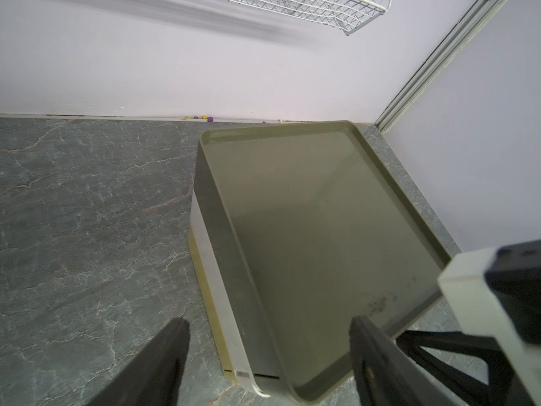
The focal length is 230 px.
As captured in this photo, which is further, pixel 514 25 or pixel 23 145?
pixel 514 25

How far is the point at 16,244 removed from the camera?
0.921ft

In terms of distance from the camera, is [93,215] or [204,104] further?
[204,104]

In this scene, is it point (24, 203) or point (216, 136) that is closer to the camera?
point (216, 136)

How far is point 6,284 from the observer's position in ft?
0.853

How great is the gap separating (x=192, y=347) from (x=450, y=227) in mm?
719

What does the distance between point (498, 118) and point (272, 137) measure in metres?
0.662

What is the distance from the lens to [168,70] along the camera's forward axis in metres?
0.415

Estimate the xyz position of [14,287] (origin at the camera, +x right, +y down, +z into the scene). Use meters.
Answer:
(-0.305, 0.094, 0.261)

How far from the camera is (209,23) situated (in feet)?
1.257

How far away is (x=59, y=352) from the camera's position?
0.250m

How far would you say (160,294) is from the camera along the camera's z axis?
31.3cm

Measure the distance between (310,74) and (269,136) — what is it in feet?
1.417

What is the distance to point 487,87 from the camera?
0.568m

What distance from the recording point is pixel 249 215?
162 mm

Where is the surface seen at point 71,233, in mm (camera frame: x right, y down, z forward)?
(-278, 40, 308)

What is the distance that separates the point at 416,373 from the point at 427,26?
754 millimetres

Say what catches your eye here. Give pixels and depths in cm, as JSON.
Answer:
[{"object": "cabinet", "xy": [307, 228], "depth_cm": 17.1}]
